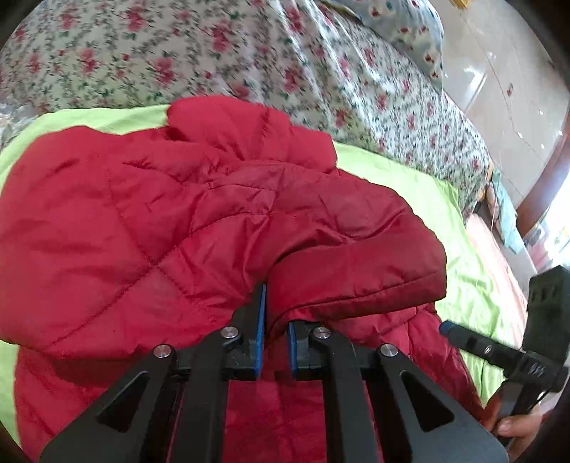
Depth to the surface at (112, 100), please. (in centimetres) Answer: Its depth is about 24.0 centimetres.
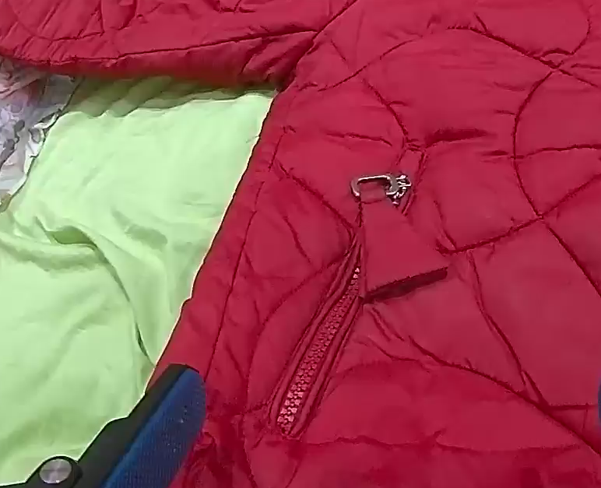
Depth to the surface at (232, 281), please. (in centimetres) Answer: Its depth is about 21.4 centimetres.
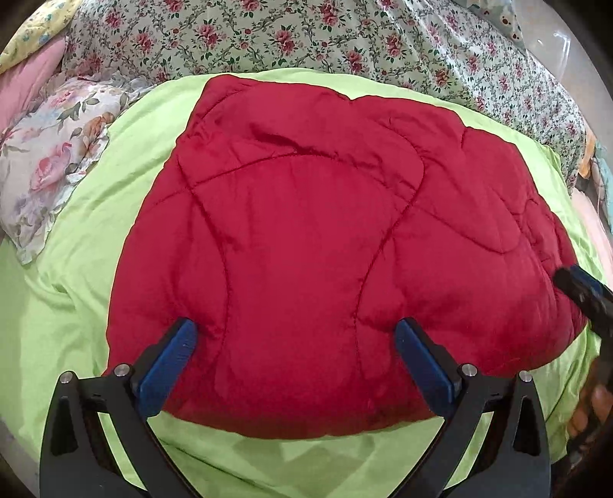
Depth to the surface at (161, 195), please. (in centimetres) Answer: Its depth is about 12.8 centimetres.
